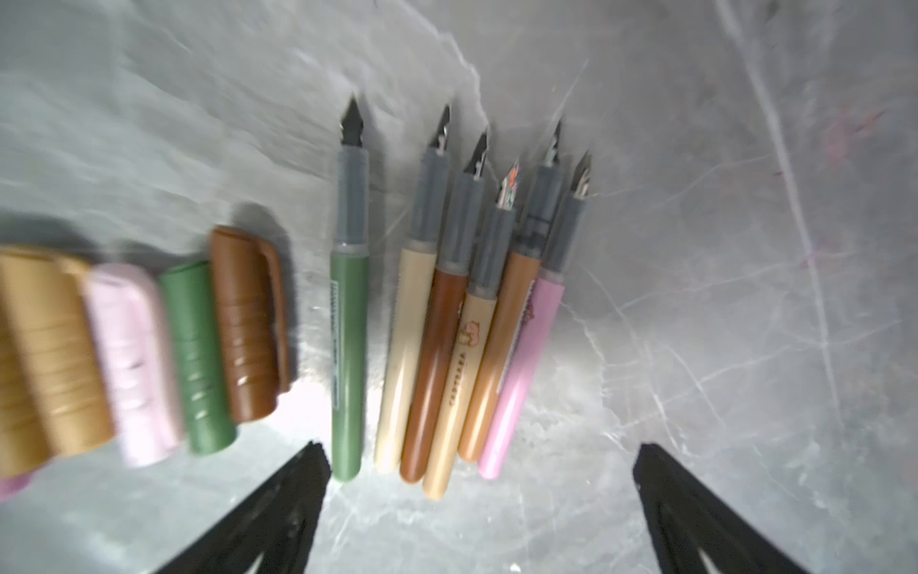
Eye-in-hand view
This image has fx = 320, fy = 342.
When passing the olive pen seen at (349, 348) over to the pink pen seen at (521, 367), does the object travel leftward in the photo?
no

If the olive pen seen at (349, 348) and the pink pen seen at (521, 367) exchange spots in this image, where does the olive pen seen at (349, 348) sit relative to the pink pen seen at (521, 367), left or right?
right

